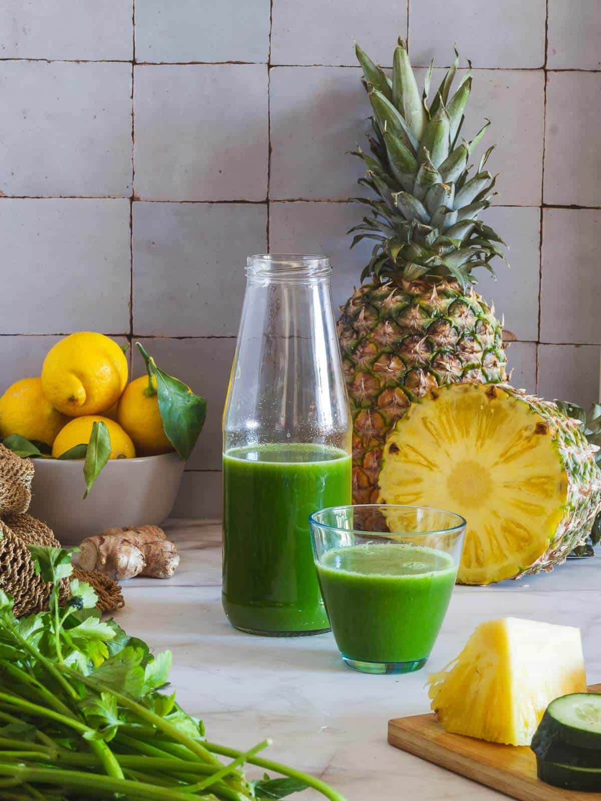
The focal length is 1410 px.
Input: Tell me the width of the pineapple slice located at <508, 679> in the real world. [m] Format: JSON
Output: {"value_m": 0.083}
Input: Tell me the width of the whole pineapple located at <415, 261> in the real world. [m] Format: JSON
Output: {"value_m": 0.111}
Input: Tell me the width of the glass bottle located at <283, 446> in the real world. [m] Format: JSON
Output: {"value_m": 0.079}
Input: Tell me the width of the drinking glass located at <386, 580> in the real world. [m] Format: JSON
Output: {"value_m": 0.098}
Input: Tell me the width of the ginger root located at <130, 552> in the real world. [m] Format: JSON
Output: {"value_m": 0.037}
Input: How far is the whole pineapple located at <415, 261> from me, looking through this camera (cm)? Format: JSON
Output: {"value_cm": 110.3}
